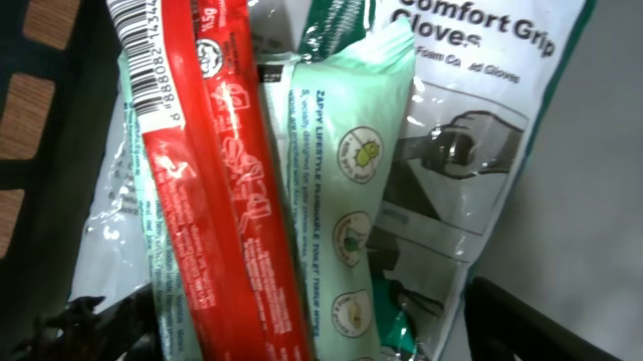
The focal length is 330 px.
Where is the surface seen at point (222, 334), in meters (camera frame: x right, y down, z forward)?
(-0.024, 0.037, 0.079)

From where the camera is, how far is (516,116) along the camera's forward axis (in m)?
0.10

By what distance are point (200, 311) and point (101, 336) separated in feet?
0.07

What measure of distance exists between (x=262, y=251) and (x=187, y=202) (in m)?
0.02

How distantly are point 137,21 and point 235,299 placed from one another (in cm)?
7.0

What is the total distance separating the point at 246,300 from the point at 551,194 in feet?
0.38

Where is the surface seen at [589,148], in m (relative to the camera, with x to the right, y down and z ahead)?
(0.100, -0.012, 0.121)

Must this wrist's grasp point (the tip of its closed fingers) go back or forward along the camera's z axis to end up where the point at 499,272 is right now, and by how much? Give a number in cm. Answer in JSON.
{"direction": "forward", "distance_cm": 3.1}

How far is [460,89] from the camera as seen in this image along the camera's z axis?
3.96 inches

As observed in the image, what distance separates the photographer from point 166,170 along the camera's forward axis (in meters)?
0.08

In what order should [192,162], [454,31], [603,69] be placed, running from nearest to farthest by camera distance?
[192,162], [454,31], [603,69]

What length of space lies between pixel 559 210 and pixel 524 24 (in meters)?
0.07

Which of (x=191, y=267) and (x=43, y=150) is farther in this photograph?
(x=43, y=150)

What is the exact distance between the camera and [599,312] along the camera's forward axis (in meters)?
0.12

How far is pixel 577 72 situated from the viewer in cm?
12.0

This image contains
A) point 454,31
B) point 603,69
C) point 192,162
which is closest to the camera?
point 192,162

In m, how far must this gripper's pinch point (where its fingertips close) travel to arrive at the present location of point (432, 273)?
0.04

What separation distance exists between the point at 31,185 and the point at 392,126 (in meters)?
0.11

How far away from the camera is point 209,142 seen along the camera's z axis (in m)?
0.08

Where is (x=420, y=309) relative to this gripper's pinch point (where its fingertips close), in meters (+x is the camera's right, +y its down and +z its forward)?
(0.033, 0.009, 0.013)

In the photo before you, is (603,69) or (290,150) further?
(603,69)

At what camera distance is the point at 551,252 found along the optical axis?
12.5cm

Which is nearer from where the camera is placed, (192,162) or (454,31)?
(192,162)

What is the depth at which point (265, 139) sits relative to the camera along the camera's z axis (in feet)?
0.26

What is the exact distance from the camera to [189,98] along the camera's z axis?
75 mm

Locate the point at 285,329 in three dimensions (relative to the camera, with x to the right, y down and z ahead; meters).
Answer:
(-0.009, 0.037, 0.080)

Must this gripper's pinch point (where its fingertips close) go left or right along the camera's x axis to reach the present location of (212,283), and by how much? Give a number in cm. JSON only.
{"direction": "left", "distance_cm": 2.5}
